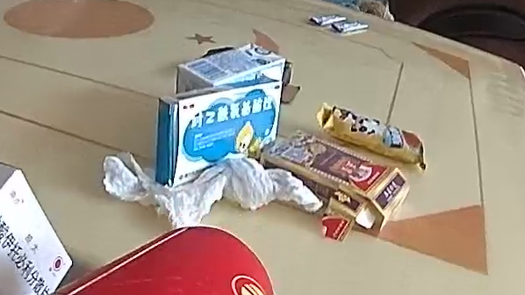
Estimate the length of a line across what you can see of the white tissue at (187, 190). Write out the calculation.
True span ≈ 13.4 cm
Opposite edges: (107, 191), (309, 190)
Apparent span = √((309 − 107)² + (191 − 190)²) = 202 px
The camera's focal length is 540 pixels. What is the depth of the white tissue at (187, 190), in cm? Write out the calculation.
Depth = focal length × true span ÷ apparent span = 540 × 13.4 ÷ 202 = 35.8 cm
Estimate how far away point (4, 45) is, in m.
0.548
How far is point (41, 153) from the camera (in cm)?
38.7
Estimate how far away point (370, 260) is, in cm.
35.4
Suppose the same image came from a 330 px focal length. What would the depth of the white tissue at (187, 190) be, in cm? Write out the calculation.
Depth = focal length × true span ÷ apparent span = 330 × 13.4 ÷ 202 = 21.9 cm
